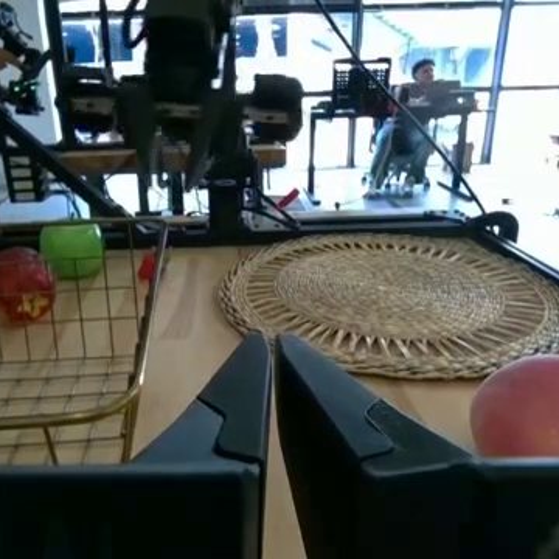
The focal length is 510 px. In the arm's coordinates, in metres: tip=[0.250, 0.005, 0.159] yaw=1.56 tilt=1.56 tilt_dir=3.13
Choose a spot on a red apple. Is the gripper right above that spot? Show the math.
Red apple: pixel (538, 410)
Spot straight below the gripper: below the image
Error right in the image ≈ 0.159 m
Error up in the image ≈ 0.140 m
Image right, in the arm's axes = (cos(yaw), sin(yaw)) = (cos(1.56), sin(1.56)) = (0.011, 1.000)
Image up, in the arm's axes = (-sin(yaw), cos(yaw)) = (-1.000, 0.011)
Move = error right · image right + error up · image up = 0.159 · (0.011, 1.000) + 0.140 · (-1.000, 0.011) = (-0.138, 0.161) m
Target = tip + move = (0.250, 0.005) + (-0.138, 0.161) = (0.112, 0.166) m
Length of the move = √((-0.138)² + 0.161²) = 0.212 m
Lined up (within 0.02 m)? 0.212 ≥ 0.02, so no
